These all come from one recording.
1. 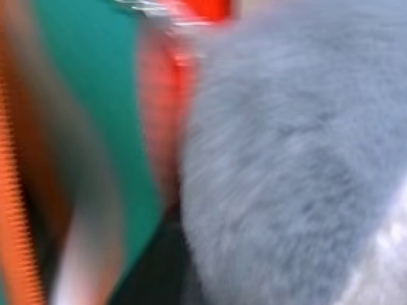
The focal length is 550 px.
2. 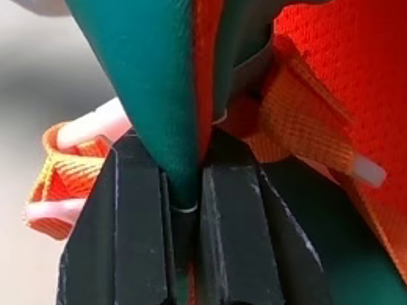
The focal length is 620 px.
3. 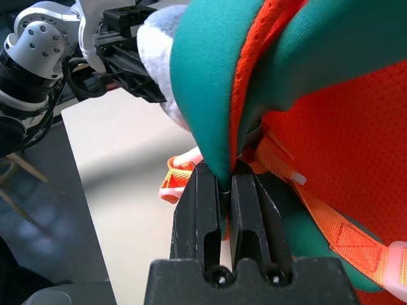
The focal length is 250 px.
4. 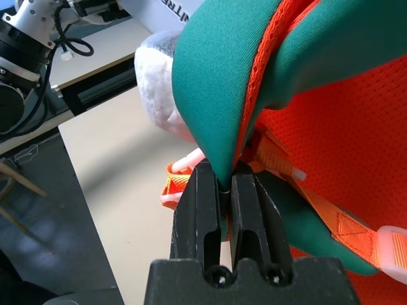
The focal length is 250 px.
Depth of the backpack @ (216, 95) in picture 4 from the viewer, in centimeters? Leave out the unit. 9.4
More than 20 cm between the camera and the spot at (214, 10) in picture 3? Nope.
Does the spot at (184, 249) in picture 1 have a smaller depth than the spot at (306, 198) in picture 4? Yep.
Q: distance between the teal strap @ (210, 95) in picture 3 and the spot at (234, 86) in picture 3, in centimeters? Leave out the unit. 1.0
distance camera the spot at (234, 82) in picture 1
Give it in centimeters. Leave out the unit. 9.8
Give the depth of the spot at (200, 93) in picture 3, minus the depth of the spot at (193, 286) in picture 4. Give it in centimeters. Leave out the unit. 3.7
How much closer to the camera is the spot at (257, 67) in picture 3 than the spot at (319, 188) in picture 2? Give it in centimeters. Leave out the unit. 5.0
